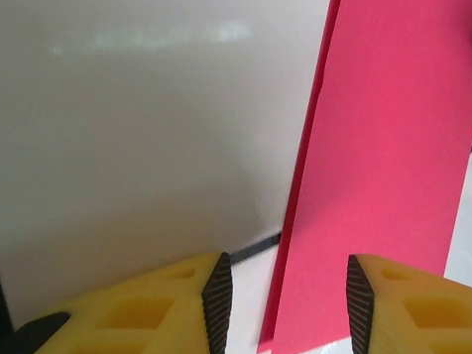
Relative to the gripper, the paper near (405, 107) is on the right.
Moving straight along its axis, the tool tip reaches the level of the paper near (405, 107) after 52 mm.
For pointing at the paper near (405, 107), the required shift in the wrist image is up.
